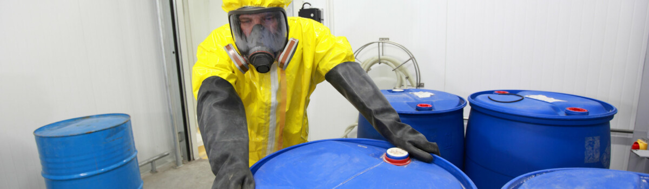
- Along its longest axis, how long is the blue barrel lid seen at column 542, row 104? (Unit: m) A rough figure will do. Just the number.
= 0.6
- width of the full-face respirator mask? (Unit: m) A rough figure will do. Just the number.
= 0.2
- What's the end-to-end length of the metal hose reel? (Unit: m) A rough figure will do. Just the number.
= 0.4
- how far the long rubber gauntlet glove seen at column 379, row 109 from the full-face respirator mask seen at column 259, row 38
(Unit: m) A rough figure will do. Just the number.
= 0.5
